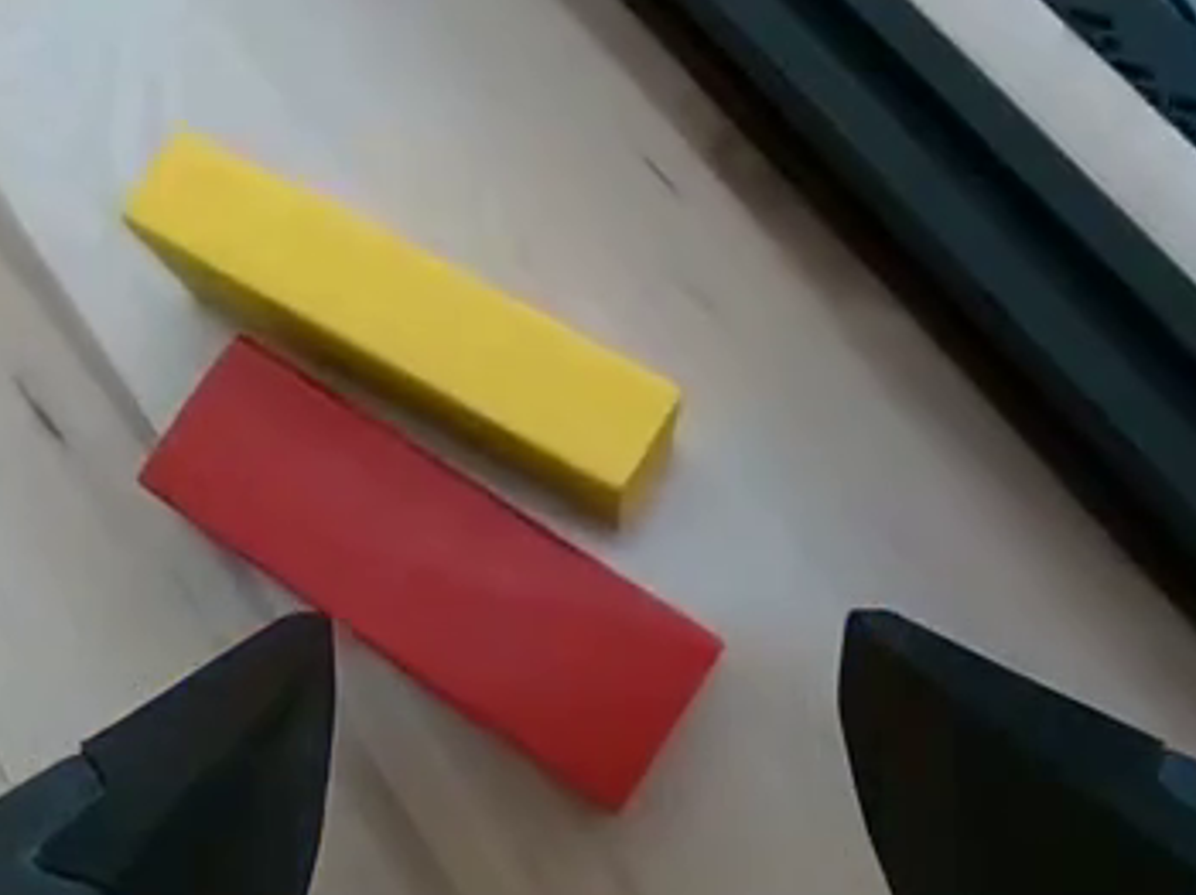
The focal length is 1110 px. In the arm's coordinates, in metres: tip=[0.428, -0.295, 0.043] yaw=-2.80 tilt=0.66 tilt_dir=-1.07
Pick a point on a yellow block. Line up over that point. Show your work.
Yellow block: at (404, 322)
Spot straight below the gripper: (590, 690)
Error right in the picture ≈ -0.021 m
Error up in the picture ≈ 0.042 m
Picture right, in the arm's axes = (cos(yaw), sin(yaw)) = (cos(-2.80), sin(-2.80)) = (-0.942, -0.335)
Picture up, in the arm's axes = (-sin(yaw), cos(yaw)) = (0.335, -0.942)
Move = error right · picture right + error up · picture up = -0.021 · (-0.942, -0.335) + 0.042 · (0.335, -0.942) = (0.034, -0.033) m
Goal = tip + move = (0.428, -0.295) + (0.034, -0.033) = (0.462, -0.328) m
Length of the move = √(0.034² + (-0.033)²) = 0.047 m
Lined up already (within 0.02 m)? 0.047 ≥ 0.02, so no
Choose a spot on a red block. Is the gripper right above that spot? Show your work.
Red block: at (432, 613)
Spot straight below the gripper: (590, 690)
Error right in the picture ≈ -0.019 m
Error up in the picture ≈ 0.009 m
Picture right, in the arm's axes = (cos(yaw), sin(yaw)) = (cos(-2.80), sin(-2.80)) = (-0.942, -0.335)
Picture up, in the arm's axes = (-sin(yaw), cos(yaw)) = (0.335, -0.942)
Move = error right · picture right + error up · picture up = -0.019 · (-0.942, -0.335) + 0.009 · (0.335, -0.942) = (0.021, -0.002) m
Goal = tip + move = (0.428, -0.295) + (0.021, -0.002) = (0.449, -0.297) m
Length of the move = √(0.021² + (-0.002)²) = 0.021 m
Lined up (within 0.02 m)? 0.021 ≥ 0.02, so no
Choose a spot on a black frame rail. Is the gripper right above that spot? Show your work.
Black frame rail: at (975, 230)
Spot straight below the gripper: (590, 690)
Error right in the picture ≈ 0.049 m
Error up in the picture ≈ 0.056 m
Picture right, in the arm's axes = (cos(yaw), sin(yaw)) = (cos(-2.80), sin(-2.80)) = (-0.942, -0.335)
Picture up, in the arm's axes = (-sin(yaw), cos(yaw)) = (0.335, -0.942)
Move = error right · picture right + error up · picture up = 0.049 · (-0.942, -0.335) + 0.056 · (0.335, -0.942) = (-0.027, -0.069) m
Goal = tip + move = (0.428, -0.295) + (-0.027, -0.069) = (0.401, -0.364) m
Length of the move = √((-0.027)² + (-0.069)²) = 0.074 m
Lined up (within 0.02 m)? 0.074 ≥ 0.02, so no
